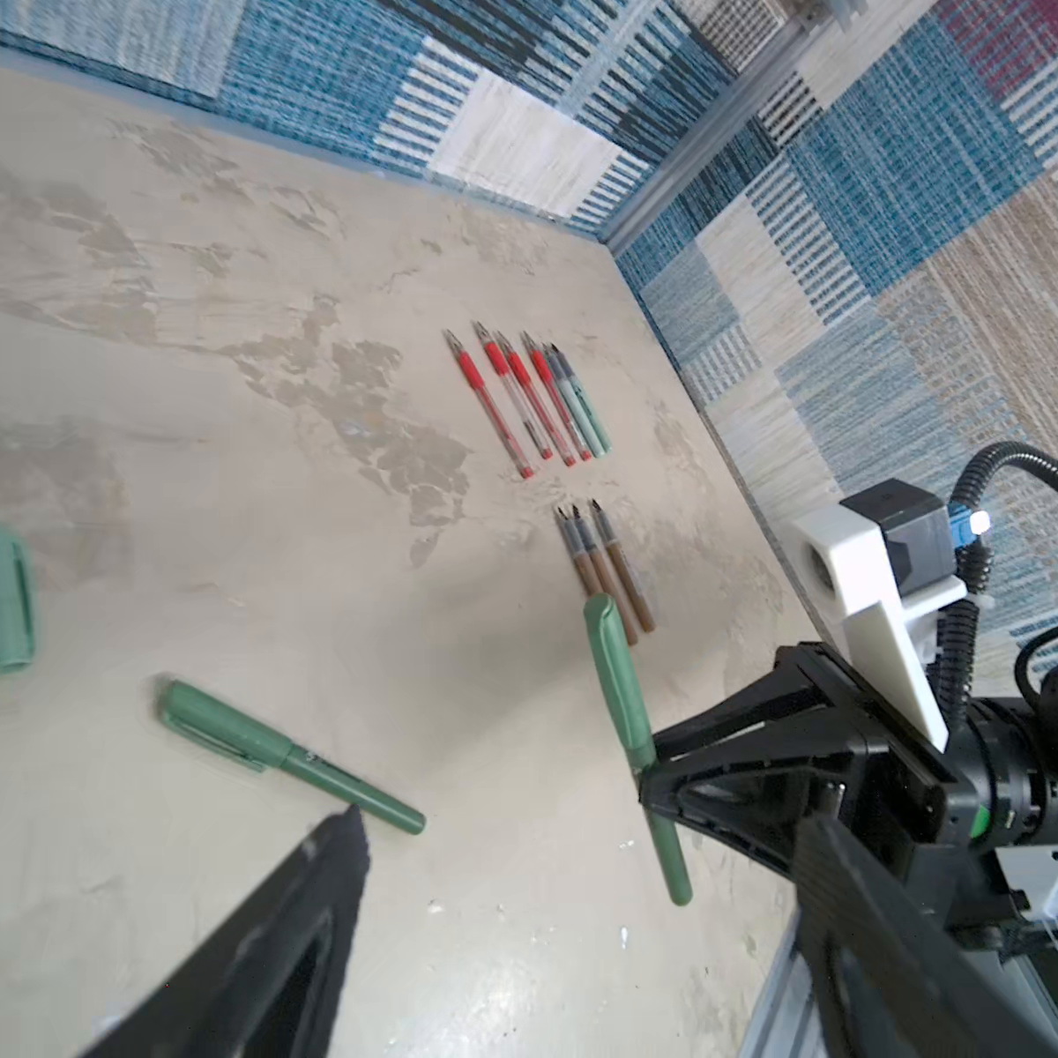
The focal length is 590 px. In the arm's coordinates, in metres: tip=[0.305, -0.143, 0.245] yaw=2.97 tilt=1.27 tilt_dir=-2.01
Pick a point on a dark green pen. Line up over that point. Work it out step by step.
Dark green pen: pixel (228, 733)
Going straight down, the gripper lands at: (182, 975)
Error right in the picture ≈ -0.015 m (measured parallel to the ground, though from here the point appears right of the landing spot)
Error up in the picture ≈ 0.081 m
Picture right, in the arm's axes = (cos(yaw), sin(yaw)) = (cos(2.97), sin(2.97)) = (-0.985, 0.171)
Picture up, in the arm's axes = (-sin(yaw), cos(yaw)) = (-0.171, -0.985)
Move = error right * picture right + error up * picture up = -0.015 * (-0.985, 0.171) + 0.081 * (-0.171, -0.985) = (0.001, -0.082) m
Goal = tip + move = (0.305, -0.143) + (0.001, -0.082) = (0.306, -0.225) m
Length of the move = sqrt(0.001^2 + (-0.082)^2) = 0.082 m
Lined up already (within 0.02 m)? 0.082 >= 0.02, so no
